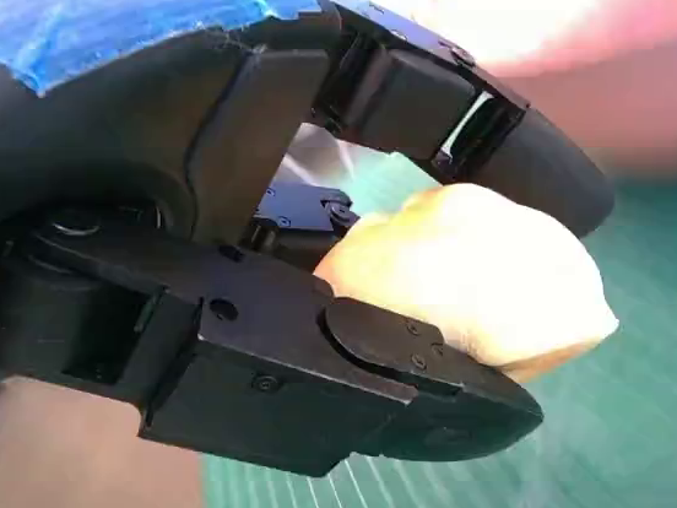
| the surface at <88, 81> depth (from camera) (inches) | 2.0 |
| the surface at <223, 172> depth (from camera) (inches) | 2.8 |
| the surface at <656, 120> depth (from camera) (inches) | 7.0 |
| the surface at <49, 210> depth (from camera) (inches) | 2.2 |
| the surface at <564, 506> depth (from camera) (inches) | 5.8 |
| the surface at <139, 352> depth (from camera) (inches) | 2.5 |
